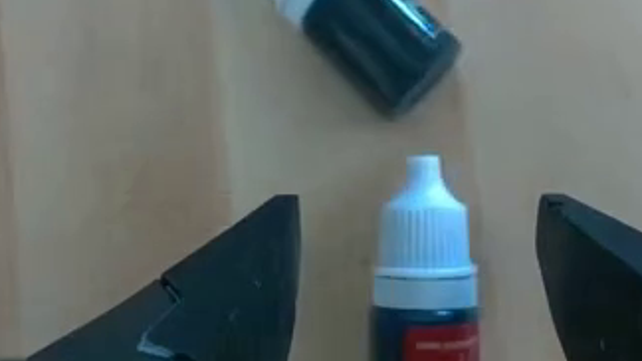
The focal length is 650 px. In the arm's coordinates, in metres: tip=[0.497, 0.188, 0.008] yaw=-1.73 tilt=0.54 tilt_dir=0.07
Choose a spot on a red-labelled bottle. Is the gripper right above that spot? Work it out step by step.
Red-labelled bottle: at (423, 326)
Where the gripper would land: (433, 232)
Error right in the picture ≈ -0.002 m
Error up in the picture ≈ -0.014 m
Picture right, in the arm's axes = (cos(yaw), sin(yaw)) = (cos(-1.73), sin(-1.73)) = (-0.159, -0.987)
Picture up, in the arm's axes = (-sin(yaw), cos(yaw)) = (0.987, -0.159)
Move = error right × picture right + error up × picture up = -0.002 × (-0.159, -0.987) + (-0.014) × (0.987, -0.159) = (-0.013, 0.004) m
Target = tip + move = (0.497, 0.188) + (-0.013, 0.004) = (0.484, 0.192) m
Length of the move = √((-0.013)² + 0.004²) = 0.014 m
Lined up (within 0.02 m)? 0.014 < 0.02, so yes
